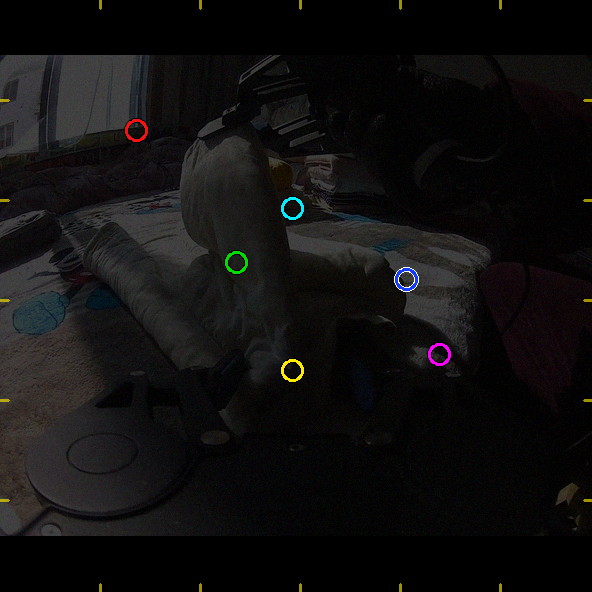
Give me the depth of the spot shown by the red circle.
51.4 in

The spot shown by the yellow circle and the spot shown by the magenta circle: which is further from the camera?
The spot shown by the magenta circle

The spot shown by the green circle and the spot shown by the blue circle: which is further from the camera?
The spot shown by the blue circle

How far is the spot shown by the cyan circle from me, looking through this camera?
25.9 in

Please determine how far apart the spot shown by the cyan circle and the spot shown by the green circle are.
21.2 in

